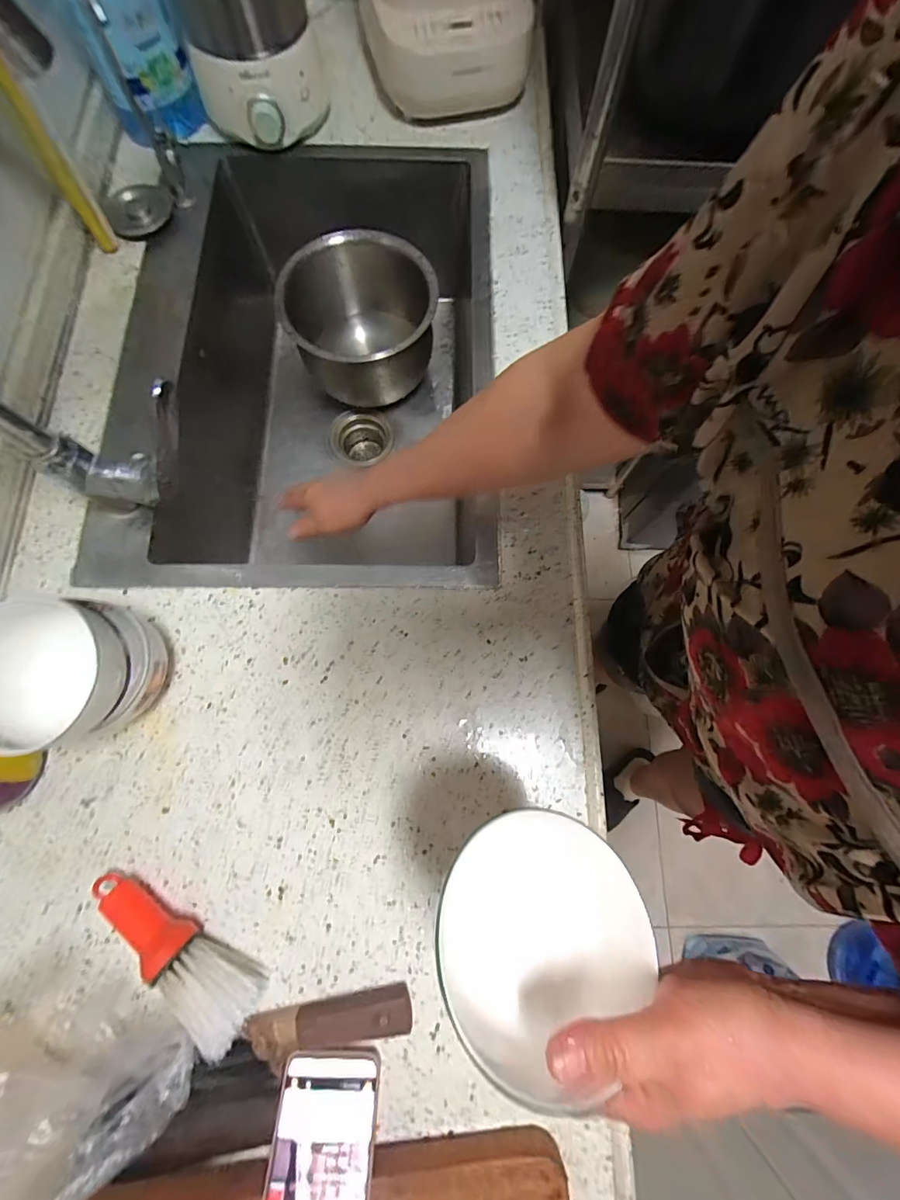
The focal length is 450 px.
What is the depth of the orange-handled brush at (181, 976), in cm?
35.9
